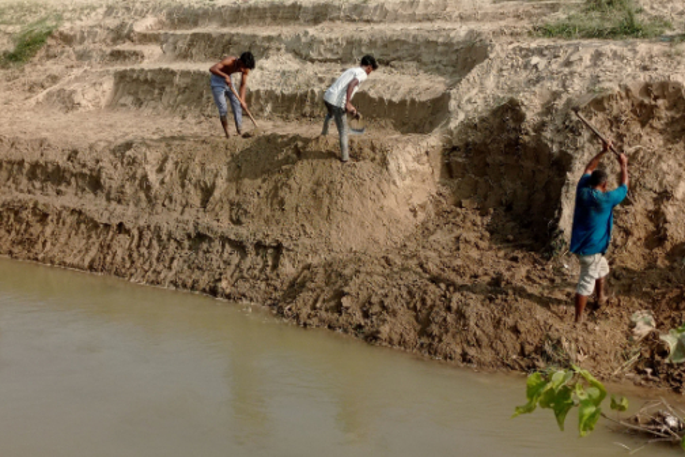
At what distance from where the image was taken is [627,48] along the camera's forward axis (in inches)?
396

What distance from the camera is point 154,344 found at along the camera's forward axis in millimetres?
8709

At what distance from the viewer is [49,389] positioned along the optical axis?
7717 millimetres

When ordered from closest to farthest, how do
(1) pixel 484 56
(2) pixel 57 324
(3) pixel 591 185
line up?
1. (3) pixel 591 185
2. (2) pixel 57 324
3. (1) pixel 484 56

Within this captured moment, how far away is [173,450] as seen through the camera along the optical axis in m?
6.78

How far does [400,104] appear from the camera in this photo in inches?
444

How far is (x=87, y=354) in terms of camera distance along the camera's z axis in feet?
27.7

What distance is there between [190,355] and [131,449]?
5.77 feet

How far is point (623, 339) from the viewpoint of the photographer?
793 cm

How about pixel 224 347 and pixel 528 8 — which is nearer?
pixel 224 347

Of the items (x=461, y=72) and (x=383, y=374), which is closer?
(x=383, y=374)

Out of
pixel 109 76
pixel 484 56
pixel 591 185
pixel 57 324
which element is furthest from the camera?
pixel 109 76

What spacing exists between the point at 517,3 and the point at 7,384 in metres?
8.43

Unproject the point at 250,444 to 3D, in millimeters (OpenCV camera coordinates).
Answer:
(-640, 1474, 6923)

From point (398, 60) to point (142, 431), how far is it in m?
6.49

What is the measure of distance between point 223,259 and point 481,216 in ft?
8.66

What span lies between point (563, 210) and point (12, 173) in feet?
22.5

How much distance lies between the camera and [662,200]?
870 cm

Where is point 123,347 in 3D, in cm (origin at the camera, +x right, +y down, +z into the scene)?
(-192, 103, 862)

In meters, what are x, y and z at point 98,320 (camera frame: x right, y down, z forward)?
(-2.31, 0.86, 9.30)

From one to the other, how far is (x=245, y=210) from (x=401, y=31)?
3.54 metres

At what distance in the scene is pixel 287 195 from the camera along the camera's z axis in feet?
33.4
